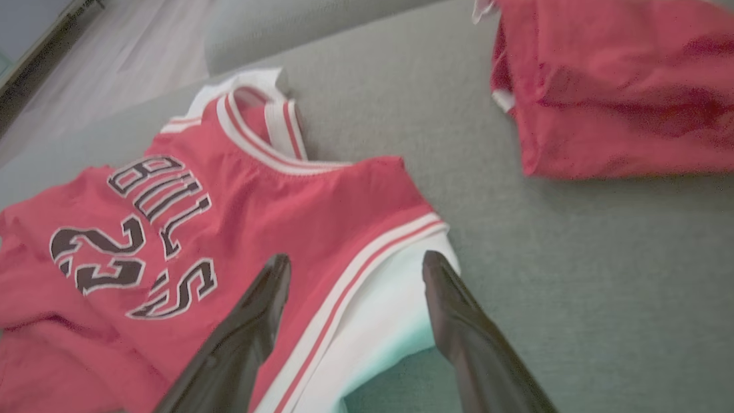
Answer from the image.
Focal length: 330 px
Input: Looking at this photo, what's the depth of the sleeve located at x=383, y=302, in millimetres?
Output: 170 mm.
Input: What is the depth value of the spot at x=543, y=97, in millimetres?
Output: 182 mm.
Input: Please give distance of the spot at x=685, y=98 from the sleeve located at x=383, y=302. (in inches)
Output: 7 in.
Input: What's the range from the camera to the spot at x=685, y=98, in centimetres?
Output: 17 cm.
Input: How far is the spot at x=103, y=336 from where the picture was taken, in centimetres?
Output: 22 cm.
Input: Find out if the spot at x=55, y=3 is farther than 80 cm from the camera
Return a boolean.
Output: True
